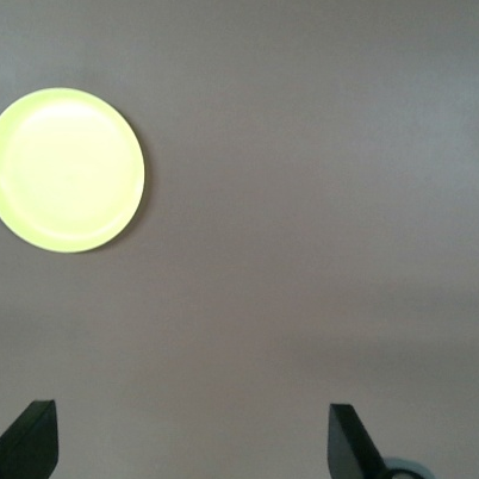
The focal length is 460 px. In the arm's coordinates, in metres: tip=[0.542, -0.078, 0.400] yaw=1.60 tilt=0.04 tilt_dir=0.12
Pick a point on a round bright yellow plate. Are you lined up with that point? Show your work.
Round bright yellow plate: pixel (62, 162)
Where the gripper would land: (214, 246)
Offset right in the image ~ -0.175 m
Offset up in the image ~ 0.102 m
Image right, in the arm's axes = (cos(yaw), sin(yaw)) = (cos(1.60), sin(1.60)) = (-0.029, 1.000)
Image up, in the arm's axes = (-sin(yaw), cos(yaw)) = (-1.000, -0.029)
Move = offset right * image right + offset up * image up = -0.175 * (-0.029, 1.000) + 0.102 * (-1.000, -0.029) = (-0.097, -0.178) m
Target = tip + move = (0.542, -0.078) + (-0.097, -0.178) = (0.445, -0.256) m
Length of the move = sqrt((-0.097)**2 + (-0.178)**2) = 0.203 m
Lined up (within 0.02 m)? 0.203 >= 0.02, so no
